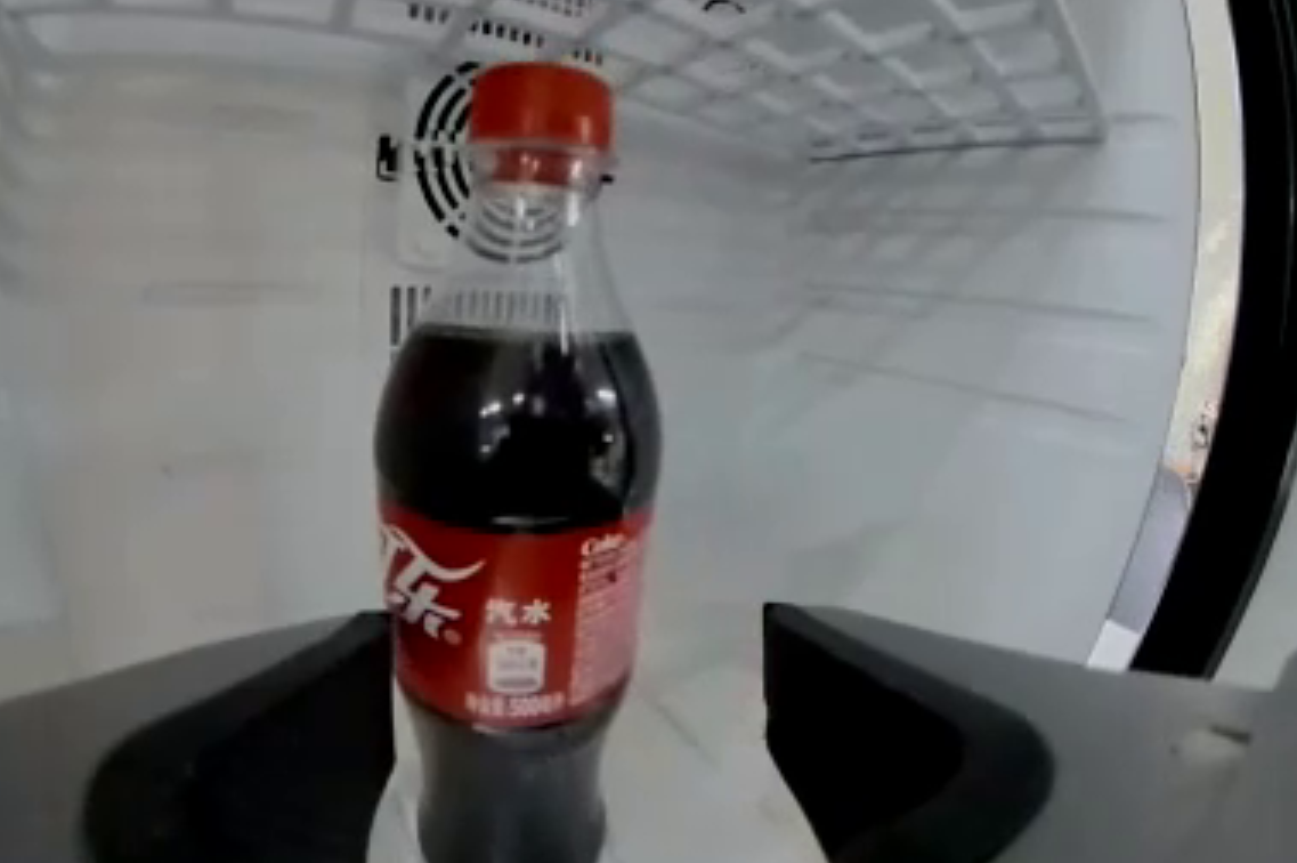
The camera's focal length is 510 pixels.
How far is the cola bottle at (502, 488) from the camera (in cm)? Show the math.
Real size ≈ 4.6 cm
Edge pixels: (381, 488), (651, 488)
Size in the image = 651 - 381 = 270 px
Distance from the camera = focal length · real size / size in the image = 510 · 4.6 / 270 = 8.7 cm
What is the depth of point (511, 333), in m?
0.08
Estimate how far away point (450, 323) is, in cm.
8.4
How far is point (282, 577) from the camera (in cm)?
17.9
